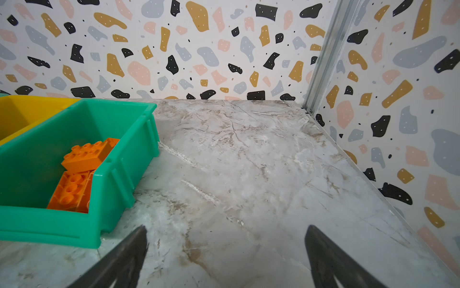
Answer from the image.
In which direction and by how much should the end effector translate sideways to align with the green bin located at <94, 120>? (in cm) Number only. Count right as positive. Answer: -22.0
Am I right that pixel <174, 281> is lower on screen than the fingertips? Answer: yes
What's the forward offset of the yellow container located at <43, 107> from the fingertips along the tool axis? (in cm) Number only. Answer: 18.9
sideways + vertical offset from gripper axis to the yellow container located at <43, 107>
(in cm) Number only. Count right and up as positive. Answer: [-29.5, +2.1]
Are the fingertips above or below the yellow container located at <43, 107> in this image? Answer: below
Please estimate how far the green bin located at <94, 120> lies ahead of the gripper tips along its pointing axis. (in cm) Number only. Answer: 18.9
